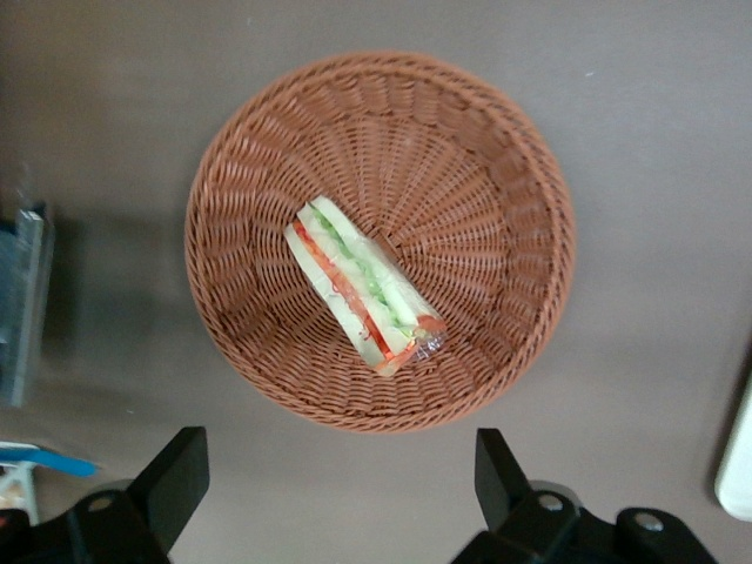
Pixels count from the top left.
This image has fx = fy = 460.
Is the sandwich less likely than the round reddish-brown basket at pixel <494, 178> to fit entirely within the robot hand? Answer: no
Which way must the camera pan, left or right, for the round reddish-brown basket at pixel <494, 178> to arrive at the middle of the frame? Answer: right
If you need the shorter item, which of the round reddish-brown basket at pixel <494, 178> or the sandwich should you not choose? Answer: the round reddish-brown basket
